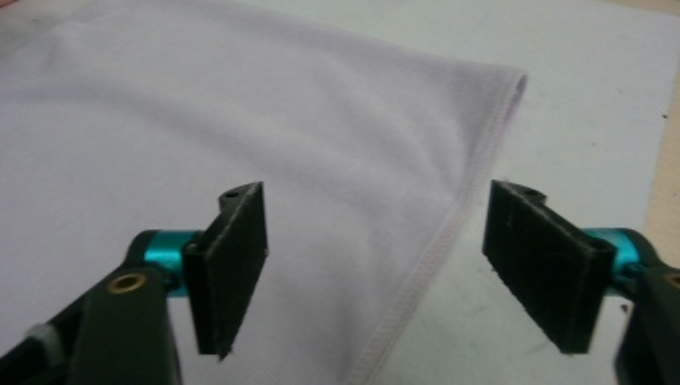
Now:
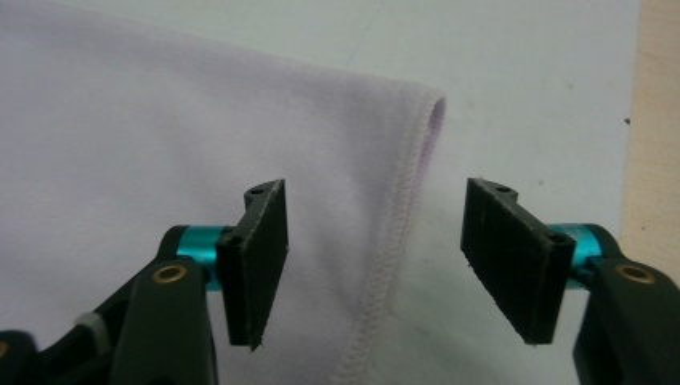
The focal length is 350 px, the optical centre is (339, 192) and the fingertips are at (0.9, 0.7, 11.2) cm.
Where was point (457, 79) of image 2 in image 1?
[536, 71]
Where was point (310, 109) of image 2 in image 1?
[425, 83]
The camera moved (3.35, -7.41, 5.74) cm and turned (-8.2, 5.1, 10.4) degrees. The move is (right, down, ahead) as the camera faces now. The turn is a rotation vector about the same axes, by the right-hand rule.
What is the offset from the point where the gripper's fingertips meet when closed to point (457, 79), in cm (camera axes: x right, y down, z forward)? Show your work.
In image 1: (536, 71)
Lens distortion: small
Corrected for the turn = (536, 71) rotated by (8.2, -5.1, -10.4) degrees = (479, -14)
Shift in y = -14 - 79 = -93 px
Pixels from centre = -14 - 192 = -206 px
Depth = (focal length · move down - pixels from centre · move ahead) / shift = (350 · (-7.41) - (-206) · 5.74) / (-93) = (-2593.5 - (-1182.44)) / (-93) = -1411.06 / (-93) = 15.2 cm
Right of the camera = (x - centre x) · depth / focal length = (457 - 339) · 15.2 / 350 = 5.1 cm
Down from the camera = (y - centre y) · depth / focal length = (79 - 192) · 15.2 / 350 = -4.9 cm
From the fingertips = (right, down, depth) - fingertips = (5.1, -4.9, 15.2) - (0.9, 0.7, 11.2) = (4.2, -5.6, 4.0) cm
Between the fingers? no
